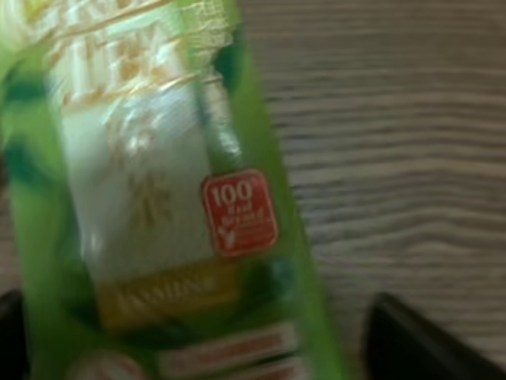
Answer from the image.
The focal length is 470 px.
Give the horizontal offset in the image from the fingertips to the green packet at (176,312).
Left: 0.003 metres.

Using the camera on my hand, how far up or down is the green packet at (176,312) from where I point?
Up: 0.009 metres.

